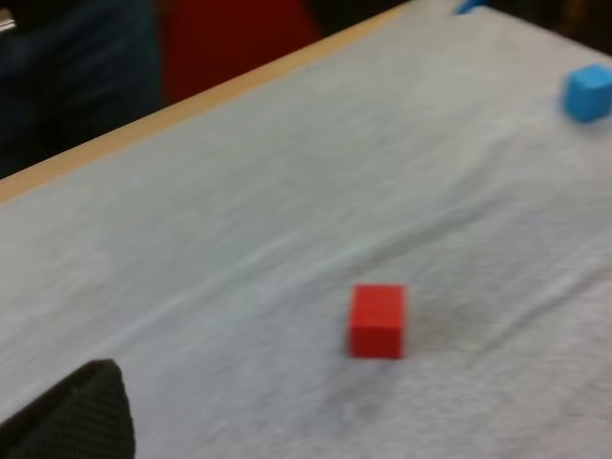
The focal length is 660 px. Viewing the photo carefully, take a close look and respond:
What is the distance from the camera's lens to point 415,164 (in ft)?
2.13

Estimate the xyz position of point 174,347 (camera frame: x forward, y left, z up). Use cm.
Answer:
(51.6, 10.2, -9.1)

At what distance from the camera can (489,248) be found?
55.2cm

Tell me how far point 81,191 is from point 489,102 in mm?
439

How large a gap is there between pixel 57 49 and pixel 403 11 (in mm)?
442

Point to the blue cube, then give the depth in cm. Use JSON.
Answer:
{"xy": [592, 91], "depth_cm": 64.1}

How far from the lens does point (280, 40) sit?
118.4cm

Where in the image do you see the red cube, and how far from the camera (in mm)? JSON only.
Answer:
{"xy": [376, 320], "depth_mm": 464}

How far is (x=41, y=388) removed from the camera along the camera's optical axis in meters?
0.50

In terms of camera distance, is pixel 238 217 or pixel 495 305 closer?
pixel 495 305

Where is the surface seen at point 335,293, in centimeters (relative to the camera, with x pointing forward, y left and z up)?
(53.6, -2.4, -5.2)

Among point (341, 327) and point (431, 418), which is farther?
point (341, 327)

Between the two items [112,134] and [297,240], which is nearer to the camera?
[297,240]

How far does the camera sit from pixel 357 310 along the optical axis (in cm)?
47.2

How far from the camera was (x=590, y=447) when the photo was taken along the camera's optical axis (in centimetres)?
41.5

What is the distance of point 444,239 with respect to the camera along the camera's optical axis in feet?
1.86

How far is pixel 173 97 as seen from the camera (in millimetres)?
1123

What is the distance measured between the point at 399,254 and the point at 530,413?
0.572ft

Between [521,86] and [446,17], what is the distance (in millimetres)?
193
